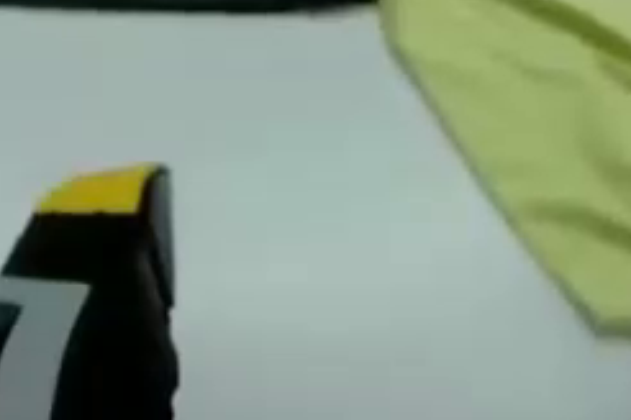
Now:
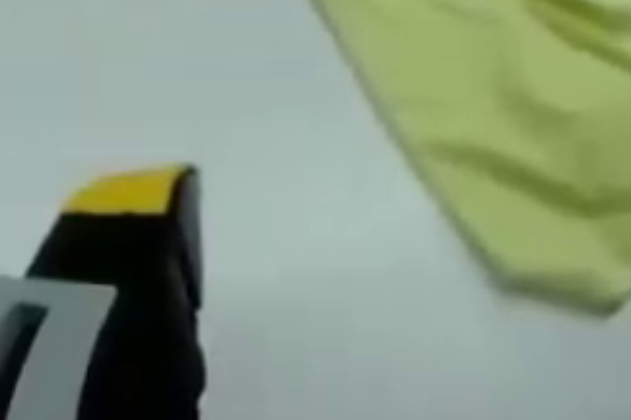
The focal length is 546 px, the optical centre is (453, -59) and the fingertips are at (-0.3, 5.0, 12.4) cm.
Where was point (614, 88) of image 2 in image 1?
out of view
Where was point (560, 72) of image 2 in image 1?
out of view
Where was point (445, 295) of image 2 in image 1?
[531, 337]
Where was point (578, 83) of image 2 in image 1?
out of view
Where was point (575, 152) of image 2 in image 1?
out of view
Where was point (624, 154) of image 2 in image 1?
out of view
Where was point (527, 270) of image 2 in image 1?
[616, 316]
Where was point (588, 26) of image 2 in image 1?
out of view
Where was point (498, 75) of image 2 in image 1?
[583, 137]
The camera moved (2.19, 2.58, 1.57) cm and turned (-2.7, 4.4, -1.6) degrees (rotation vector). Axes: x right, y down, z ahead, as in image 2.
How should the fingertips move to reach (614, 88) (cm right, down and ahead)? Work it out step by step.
Match in image 1: out of view, so can't triangulate
Estimated depth ≈ 30.5 cm
Right of the camera ≈ 9.5 cm
Down from the camera ≈ 8.7 cm
From the fingertips = (right, down, depth) - fingertips = (9.5, 8.7, 30.5) - (-0.3, 5.0, 12.4) = (9.8, 3.7, 18.1) cm
Between the fingers? no
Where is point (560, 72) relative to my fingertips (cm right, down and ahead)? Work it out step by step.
Match in image 1: out of view, so can't triangulate
Estimated depth ≈ 29.5 cm
Right of the camera ≈ 6.0 cm
Down from the camera ≈ 7.3 cm
From the fingertips = (right, down, depth) - fingertips = (6.0, 7.3, 29.5) - (-0.3, 5.0, 12.4) = (6.3, 2.3, 17.1) cm
Between the fingers? no
